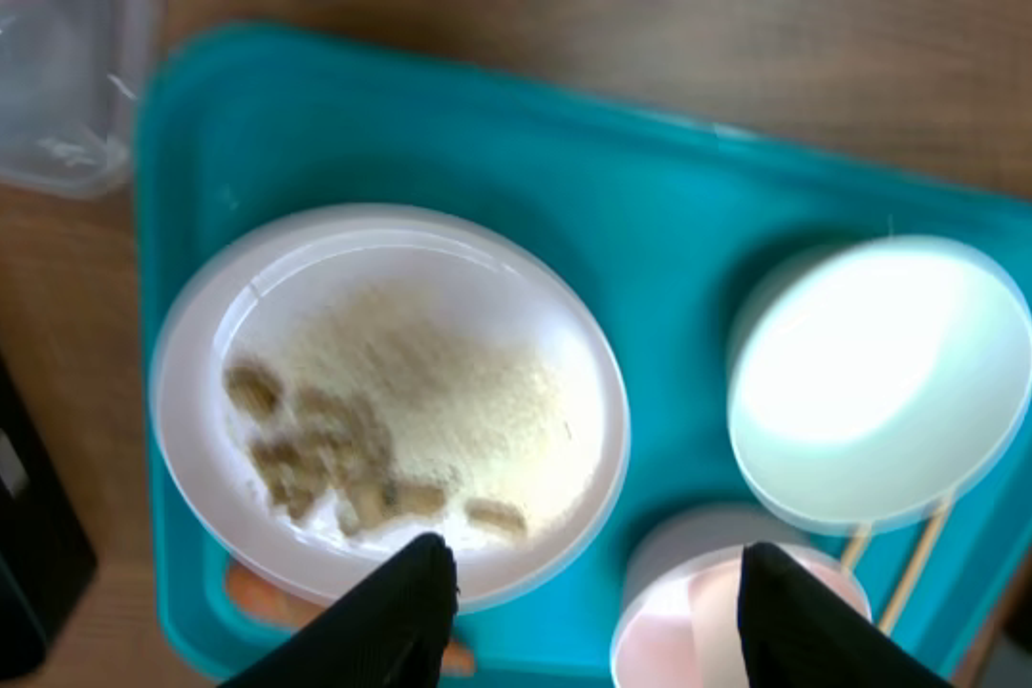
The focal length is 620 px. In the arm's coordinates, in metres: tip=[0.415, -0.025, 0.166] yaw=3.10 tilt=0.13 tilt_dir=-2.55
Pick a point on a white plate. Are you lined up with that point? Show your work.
White plate: at (335, 249)
Where the gripper would land: (556, 283)
Error right in the image ≈ -0.083 m
Error up in the image ≈ 0.014 m
Image right, in the arm's axes = (cos(yaw), sin(yaw)) = (cos(3.10), sin(3.10)) = (-0.999, 0.042)
Image up, in the arm's axes = (-sin(yaw), cos(yaw)) = (-0.042, -0.999)
Move = error right * image right + error up * image up = -0.083 * (-0.999, 0.042) + 0.014 * (-0.042, -0.999) = (0.082, -0.017) m
Target = tip + move = (0.415, -0.025) + (0.082, -0.017) = (0.497, -0.042) m
Distance to move = sqrt(0.082^2 + (-0.017)^2) = 0.084 m
Lined up (within 0.02 m)? 0.084 >= 0.02, so no
